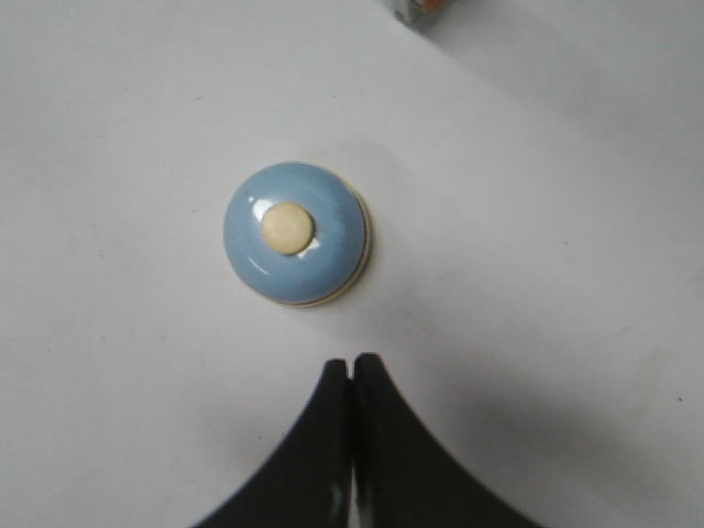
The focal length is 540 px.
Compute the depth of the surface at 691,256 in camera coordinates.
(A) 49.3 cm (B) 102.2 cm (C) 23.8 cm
C

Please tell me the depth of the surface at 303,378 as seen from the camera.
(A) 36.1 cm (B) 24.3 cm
B

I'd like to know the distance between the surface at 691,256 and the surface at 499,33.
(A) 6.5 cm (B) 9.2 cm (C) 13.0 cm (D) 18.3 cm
C

